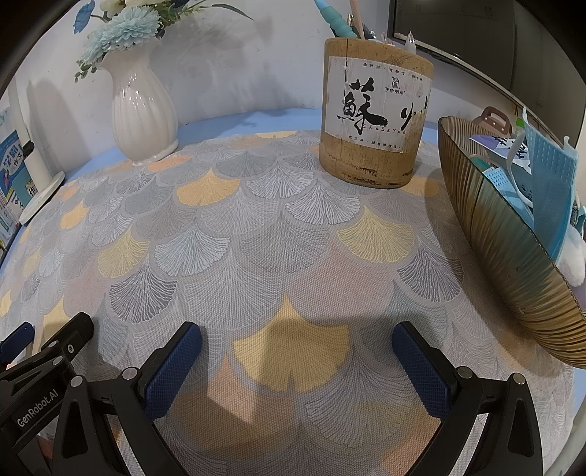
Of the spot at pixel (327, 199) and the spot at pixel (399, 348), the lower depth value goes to the spot at pixel (399, 348).
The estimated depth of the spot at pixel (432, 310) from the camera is 11.5 centimetres.
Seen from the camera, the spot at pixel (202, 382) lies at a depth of 9.4 centimetres.
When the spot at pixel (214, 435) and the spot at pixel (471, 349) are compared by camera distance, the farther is the spot at pixel (471, 349).
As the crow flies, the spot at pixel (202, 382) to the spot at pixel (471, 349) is 15.4 centimetres.
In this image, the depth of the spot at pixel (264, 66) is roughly 27.6 centimetres.
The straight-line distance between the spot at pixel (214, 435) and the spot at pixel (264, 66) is 45.6 centimetres.
